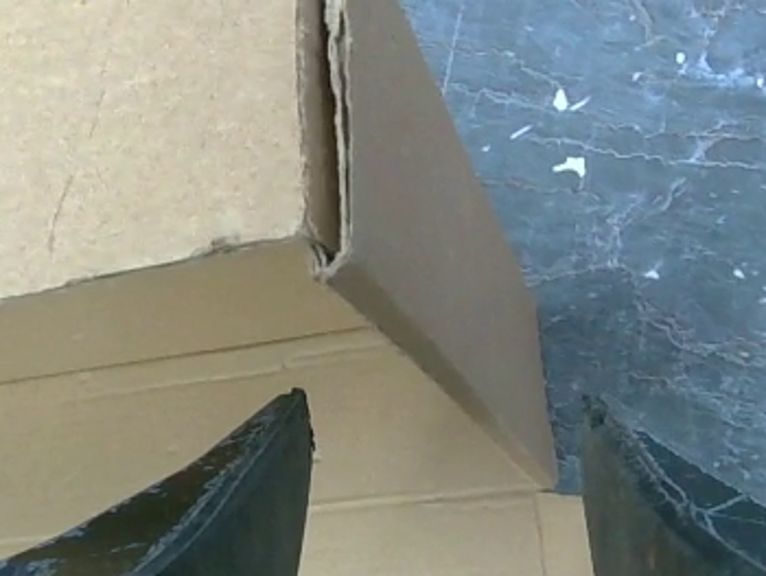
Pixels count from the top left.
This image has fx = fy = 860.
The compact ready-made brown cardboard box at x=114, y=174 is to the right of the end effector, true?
No
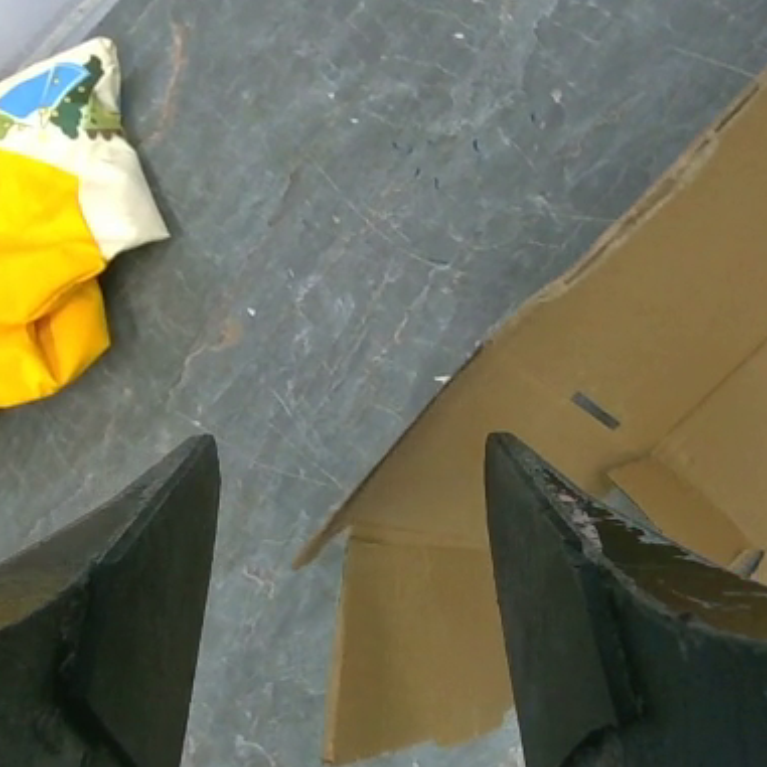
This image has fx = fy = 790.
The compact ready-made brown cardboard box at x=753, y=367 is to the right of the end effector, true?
Yes
